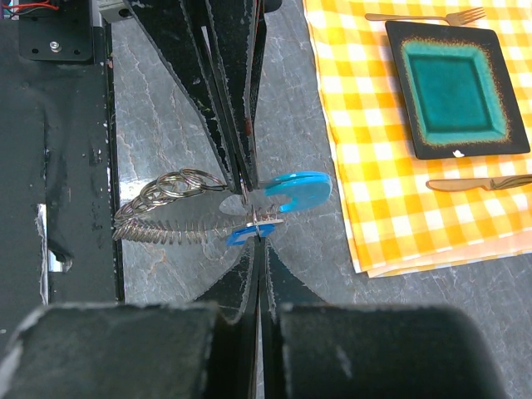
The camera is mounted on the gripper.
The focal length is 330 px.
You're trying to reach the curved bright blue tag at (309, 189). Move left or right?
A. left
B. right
B
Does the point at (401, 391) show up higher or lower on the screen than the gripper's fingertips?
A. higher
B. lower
B
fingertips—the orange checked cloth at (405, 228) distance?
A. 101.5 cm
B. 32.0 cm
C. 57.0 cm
B
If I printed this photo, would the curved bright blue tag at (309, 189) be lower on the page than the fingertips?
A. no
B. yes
A
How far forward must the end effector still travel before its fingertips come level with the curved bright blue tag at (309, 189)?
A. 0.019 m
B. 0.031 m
B
